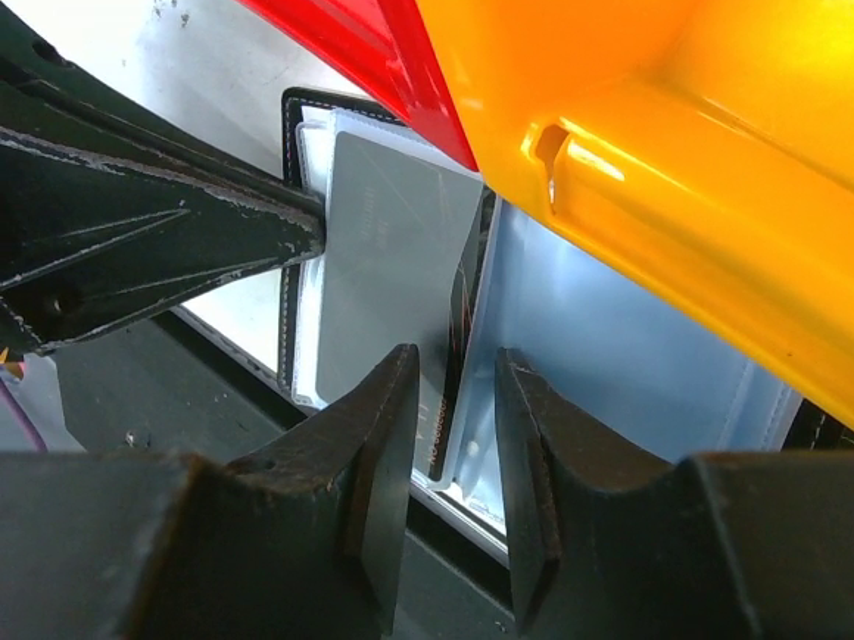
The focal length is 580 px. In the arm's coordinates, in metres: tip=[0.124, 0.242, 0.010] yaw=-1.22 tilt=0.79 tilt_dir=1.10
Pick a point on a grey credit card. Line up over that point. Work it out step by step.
Grey credit card: at (401, 265)
Where the gripper would land: (460, 355)
Offset right in the picture ≈ -0.020 m
Offset up in the picture ≈ 0.021 m
Picture right, in the arm's axes = (cos(yaw), sin(yaw)) = (cos(-1.22), sin(-1.22)) = (0.344, -0.939)
Picture up, in the arm's axes = (-sin(yaw), cos(yaw)) = (0.939, 0.344)
Move = offset right * picture right + offset up * picture up = -0.020 * (0.344, -0.939) + 0.021 * (0.939, 0.344) = (0.013, 0.026) m
Goal = tip + move = (0.124, 0.242) + (0.013, 0.026) = (0.137, 0.268) m
Distance to move = sqrt(0.013^2 + 0.026^2) = 0.029 m
Lined up already (within 0.02 m)? 0.029 >= 0.02, so no
